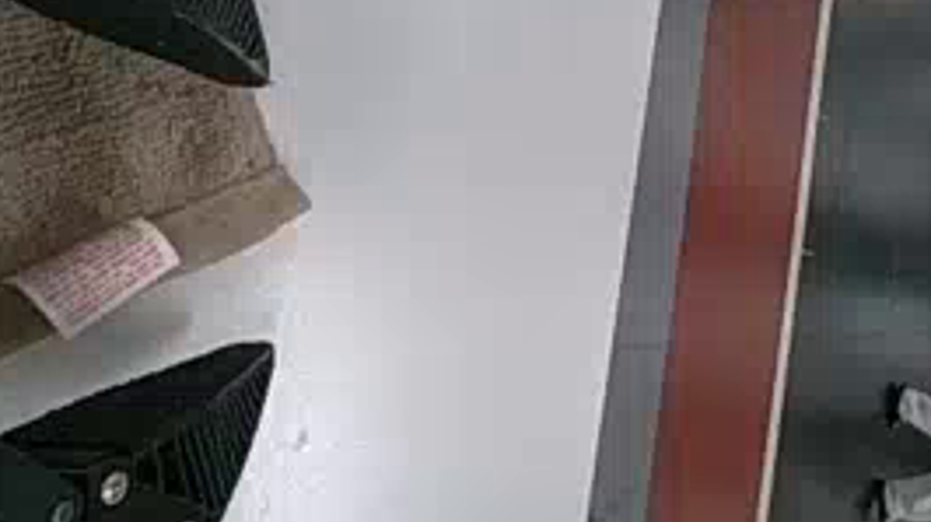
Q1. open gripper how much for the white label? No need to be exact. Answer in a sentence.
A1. The breadth of the white label is about 17 millimetres.

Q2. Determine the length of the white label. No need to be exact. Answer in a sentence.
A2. At full length, the white label measures close to 32 millimetres.

